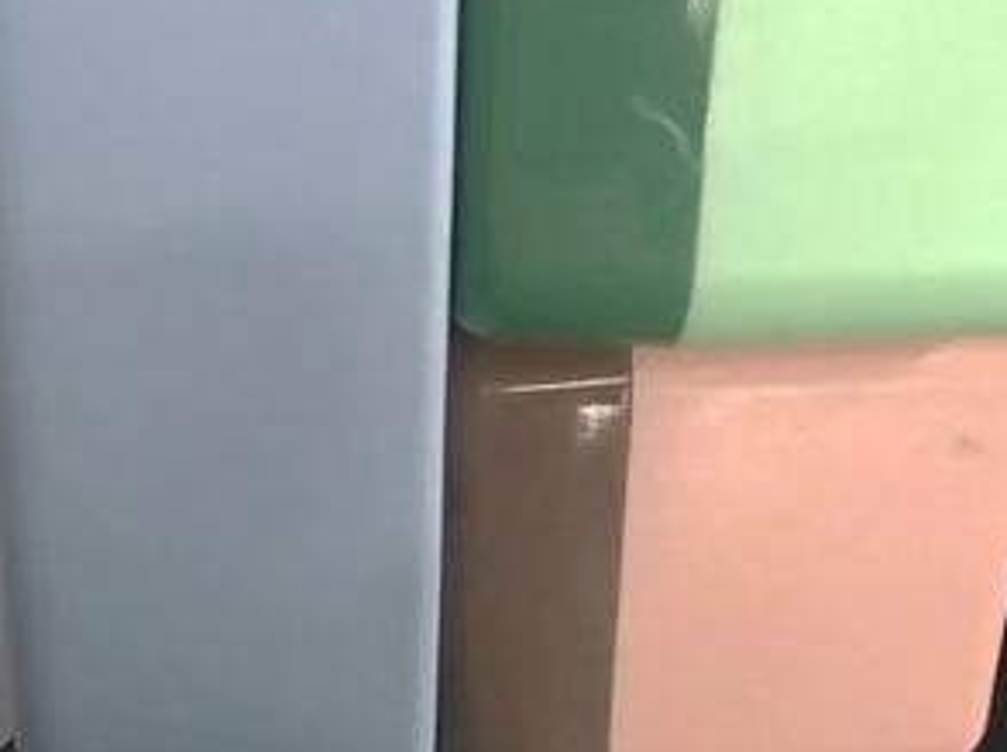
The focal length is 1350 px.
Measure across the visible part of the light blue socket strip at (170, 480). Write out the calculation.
Actual size ≈ 2.5 cm
Endpoints: (5, 480), (441, 480)
Size in the image = 441 − 5 = 436 px
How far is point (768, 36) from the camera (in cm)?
7.6
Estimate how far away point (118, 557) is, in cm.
7.8
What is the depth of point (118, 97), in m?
0.070
